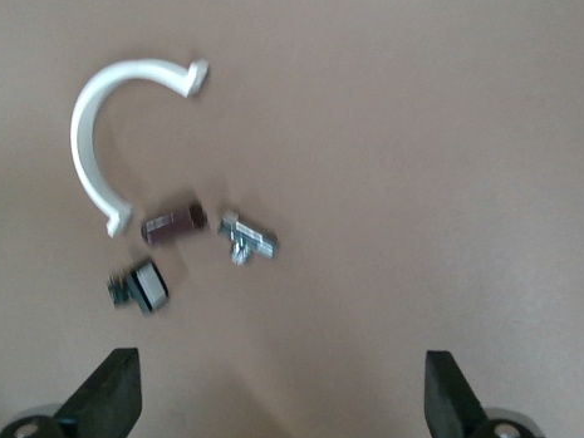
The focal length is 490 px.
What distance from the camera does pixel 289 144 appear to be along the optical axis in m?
0.455

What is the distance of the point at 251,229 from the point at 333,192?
3.47 inches

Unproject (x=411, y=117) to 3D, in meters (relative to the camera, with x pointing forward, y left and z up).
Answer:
(0.420, -0.105, 0.090)

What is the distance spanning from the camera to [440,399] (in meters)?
0.134

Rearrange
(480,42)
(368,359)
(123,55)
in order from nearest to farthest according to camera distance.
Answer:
(480,42) → (123,55) → (368,359)

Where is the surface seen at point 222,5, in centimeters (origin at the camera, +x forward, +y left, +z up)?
(42.7, 6.2, 19.1)

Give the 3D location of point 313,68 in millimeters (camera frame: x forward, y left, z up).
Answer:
(427, -19, 134)

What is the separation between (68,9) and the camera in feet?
1.517

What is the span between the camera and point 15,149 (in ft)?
1.736

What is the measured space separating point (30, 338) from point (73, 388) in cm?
8.1

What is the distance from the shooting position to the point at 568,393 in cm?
47.0

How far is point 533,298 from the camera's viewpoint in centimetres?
44.7

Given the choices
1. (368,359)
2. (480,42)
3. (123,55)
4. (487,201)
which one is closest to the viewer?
(480,42)

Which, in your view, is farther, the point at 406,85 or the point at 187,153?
the point at 187,153

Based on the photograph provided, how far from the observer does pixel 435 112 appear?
41.4 centimetres

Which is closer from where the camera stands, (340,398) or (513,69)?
(513,69)

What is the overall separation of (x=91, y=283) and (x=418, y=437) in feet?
1.314

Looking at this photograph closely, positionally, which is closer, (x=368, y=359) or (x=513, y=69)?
(x=513, y=69)

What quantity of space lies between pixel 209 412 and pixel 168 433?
0.226 ft

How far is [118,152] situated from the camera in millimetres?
501

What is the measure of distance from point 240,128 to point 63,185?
0.701 ft

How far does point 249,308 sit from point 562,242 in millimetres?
312

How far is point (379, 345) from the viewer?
0.503m
